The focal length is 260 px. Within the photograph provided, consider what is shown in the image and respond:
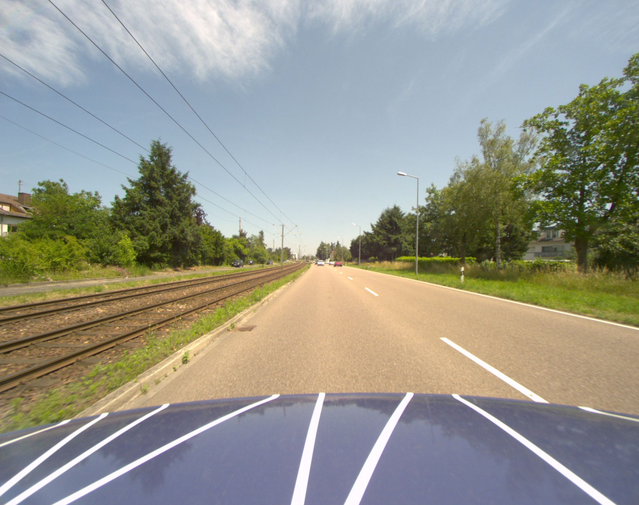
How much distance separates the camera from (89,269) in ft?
64.6

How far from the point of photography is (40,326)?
6210 millimetres

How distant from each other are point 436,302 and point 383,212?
212ft

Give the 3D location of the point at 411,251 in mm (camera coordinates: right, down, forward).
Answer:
(21387, -170, 59955)

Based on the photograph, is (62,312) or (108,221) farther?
(108,221)

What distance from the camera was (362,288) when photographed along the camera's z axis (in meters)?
14.5

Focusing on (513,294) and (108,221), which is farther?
(108,221)

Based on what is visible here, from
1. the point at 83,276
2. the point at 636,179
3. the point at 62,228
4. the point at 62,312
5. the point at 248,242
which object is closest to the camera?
the point at 62,312

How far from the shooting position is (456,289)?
43.5 feet

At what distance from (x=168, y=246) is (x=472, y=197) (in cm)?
3061

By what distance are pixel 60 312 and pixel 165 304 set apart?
285 cm

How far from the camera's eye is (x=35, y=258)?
15.0 m

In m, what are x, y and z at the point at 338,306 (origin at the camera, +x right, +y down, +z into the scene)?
(0.68, 1.94, 9.16)

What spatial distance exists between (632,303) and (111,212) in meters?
41.7

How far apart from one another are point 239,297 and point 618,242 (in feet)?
75.2

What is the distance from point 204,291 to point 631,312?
51.4 feet

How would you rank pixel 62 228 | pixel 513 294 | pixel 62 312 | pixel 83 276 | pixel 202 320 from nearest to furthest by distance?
pixel 202 320 < pixel 62 312 < pixel 513 294 < pixel 83 276 < pixel 62 228

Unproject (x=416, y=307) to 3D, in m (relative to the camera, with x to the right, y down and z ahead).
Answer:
(3.31, 1.88, 8.74)

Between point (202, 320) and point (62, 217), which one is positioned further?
point (62, 217)

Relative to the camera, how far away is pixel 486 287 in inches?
497

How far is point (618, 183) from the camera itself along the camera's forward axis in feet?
46.1

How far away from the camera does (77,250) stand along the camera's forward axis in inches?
751

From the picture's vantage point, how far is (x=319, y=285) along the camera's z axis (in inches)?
654
